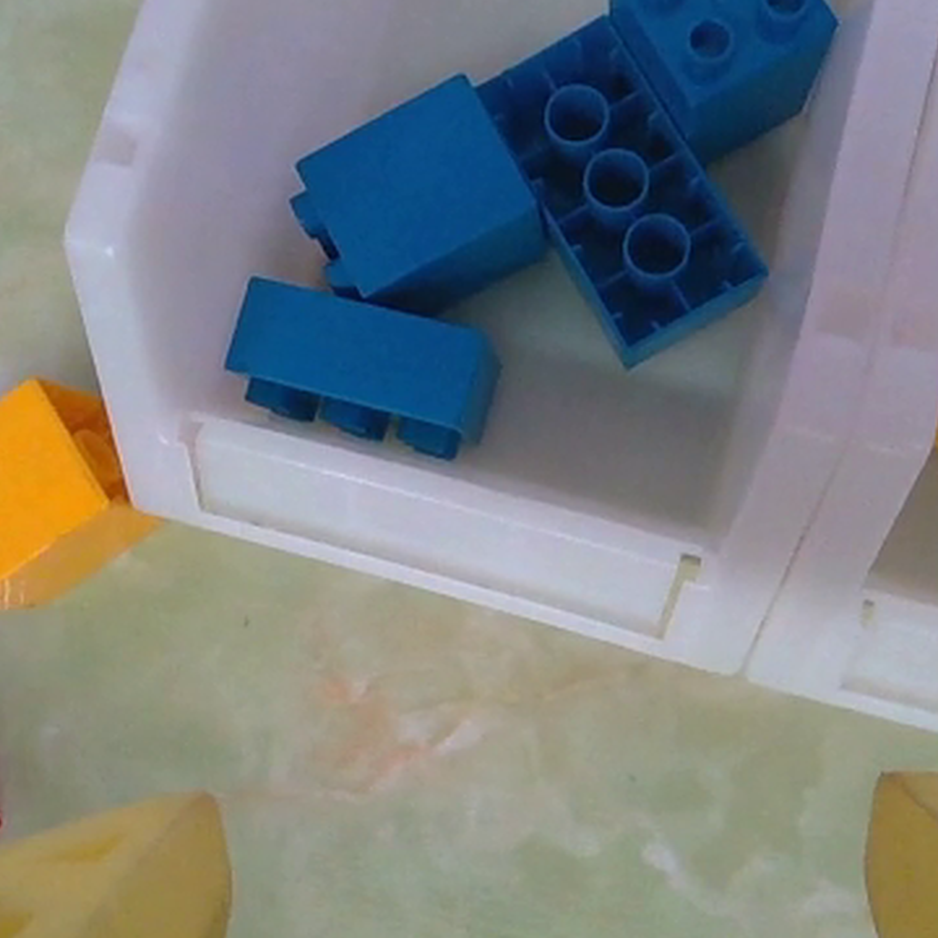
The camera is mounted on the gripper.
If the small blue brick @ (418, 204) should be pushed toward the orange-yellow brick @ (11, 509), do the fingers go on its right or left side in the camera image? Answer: Right
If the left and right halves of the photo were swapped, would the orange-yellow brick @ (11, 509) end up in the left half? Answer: No
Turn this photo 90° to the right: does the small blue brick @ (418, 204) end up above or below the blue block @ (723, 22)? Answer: Above
